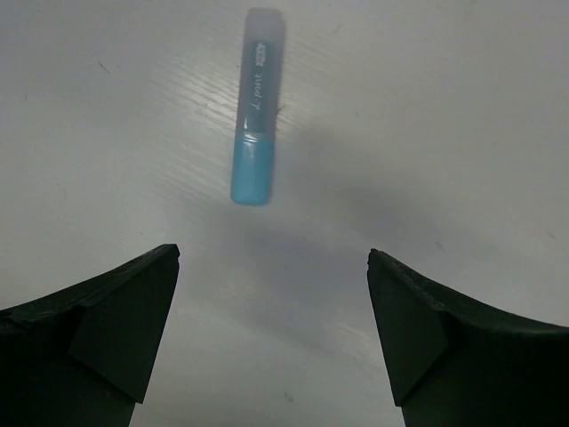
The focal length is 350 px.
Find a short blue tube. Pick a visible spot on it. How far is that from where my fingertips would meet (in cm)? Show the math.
Where the fingertips would meet: pixel (270, 255), depth: about 14.9 cm
Short blue tube: pixel (253, 133), depth: about 22.1 cm
Forward = object depth - fingertip depth = 22.1 - 14.9 = 7.2 cm
Right of the fingertips: about -1.3 cm
Down from the fingertips: about -6.9 cm
Distance = sqrt(forward^2 + right^2 + down^2) = sqrt(7.2^2 + (-1.3)^2 + (-6.9)^2) = 10.1 cm
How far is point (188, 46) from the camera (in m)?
0.225
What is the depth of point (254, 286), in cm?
25.4
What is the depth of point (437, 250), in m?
0.250
